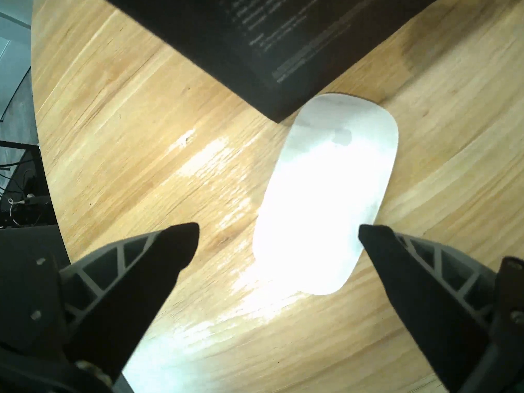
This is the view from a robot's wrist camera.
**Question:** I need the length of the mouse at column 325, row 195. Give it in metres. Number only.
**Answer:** 0.110

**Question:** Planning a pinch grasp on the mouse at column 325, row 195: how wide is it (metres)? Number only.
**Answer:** 0.058

